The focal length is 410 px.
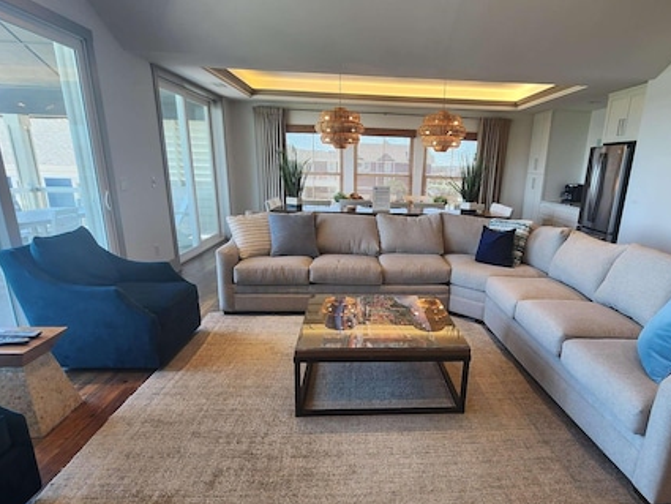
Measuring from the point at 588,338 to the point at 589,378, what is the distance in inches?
15.4

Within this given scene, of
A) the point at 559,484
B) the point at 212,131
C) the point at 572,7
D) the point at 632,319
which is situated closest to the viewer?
the point at 559,484

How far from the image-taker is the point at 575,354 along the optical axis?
2.03 metres

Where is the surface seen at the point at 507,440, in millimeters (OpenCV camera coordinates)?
(913, 994, 2003)

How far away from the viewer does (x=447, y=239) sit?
14.3 ft

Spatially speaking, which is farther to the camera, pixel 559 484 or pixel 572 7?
pixel 572 7

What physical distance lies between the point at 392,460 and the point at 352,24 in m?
3.78

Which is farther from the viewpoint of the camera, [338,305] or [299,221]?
[299,221]

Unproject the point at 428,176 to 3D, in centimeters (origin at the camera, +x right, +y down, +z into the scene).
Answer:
(203, -157, 877)

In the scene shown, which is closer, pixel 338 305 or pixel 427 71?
pixel 338 305

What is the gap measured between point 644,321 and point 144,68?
5.31 metres

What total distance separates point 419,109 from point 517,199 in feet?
9.53

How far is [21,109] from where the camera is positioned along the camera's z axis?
134 inches

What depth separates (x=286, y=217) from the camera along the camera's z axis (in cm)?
425

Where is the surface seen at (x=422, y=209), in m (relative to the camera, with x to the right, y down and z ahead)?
(1.44, -0.66, 6.61)

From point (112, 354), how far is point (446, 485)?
2.27 meters

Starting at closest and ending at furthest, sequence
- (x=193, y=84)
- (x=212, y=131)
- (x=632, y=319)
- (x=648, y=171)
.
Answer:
(x=632, y=319), (x=648, y=171), (x=193, y=84), (x=212, y=131)

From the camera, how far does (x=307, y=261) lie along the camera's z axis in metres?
3.96

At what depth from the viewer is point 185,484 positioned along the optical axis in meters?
1.84

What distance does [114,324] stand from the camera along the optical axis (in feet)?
9.23

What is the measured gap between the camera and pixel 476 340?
10.6 ft

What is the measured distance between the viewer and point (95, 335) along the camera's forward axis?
284 centimetres

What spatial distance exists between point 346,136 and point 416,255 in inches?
88.8
